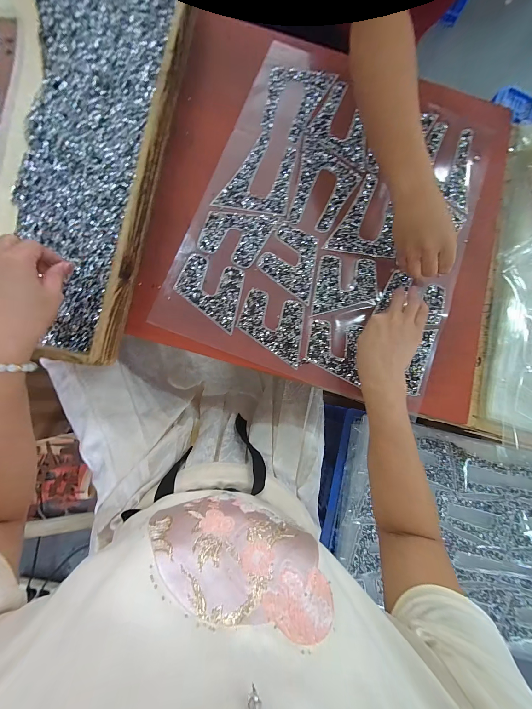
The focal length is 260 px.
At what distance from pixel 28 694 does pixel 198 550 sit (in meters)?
0.111

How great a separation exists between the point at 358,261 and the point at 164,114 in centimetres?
37.8

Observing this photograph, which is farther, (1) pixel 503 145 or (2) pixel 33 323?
(1) pixel 503 145

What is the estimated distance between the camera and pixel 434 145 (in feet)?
1.475

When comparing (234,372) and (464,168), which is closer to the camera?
(464,168)

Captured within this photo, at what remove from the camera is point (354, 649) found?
0.596ft

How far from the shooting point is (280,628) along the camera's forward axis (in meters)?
0.190

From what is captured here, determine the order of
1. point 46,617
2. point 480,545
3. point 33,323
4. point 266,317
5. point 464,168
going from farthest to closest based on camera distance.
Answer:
point 480,545
point 464,168
point 266,317
point 33,323
point 46,617

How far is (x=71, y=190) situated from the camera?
391mm

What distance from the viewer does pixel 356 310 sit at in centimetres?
41.5

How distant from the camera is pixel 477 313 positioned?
43.5 centimetres

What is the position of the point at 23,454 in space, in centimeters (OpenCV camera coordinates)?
(-28.2, 11.7, 29.9)

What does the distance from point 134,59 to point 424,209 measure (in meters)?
0.509

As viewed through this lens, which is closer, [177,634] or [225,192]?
[177,634]

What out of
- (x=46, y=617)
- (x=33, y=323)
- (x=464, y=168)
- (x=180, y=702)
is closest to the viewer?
(x=180, y=702)

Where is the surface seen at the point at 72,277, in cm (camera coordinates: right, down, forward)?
(-28.2, -11.3, 37.4)

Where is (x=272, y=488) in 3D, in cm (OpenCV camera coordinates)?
(1.0, 22.4, 42.9)

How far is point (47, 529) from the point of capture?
921 millimetres

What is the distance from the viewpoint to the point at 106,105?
1.327 feet

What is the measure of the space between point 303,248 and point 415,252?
6.38 inches

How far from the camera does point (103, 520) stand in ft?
1.360

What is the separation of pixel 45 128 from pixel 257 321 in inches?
17.26

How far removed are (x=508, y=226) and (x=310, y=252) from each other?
353mm
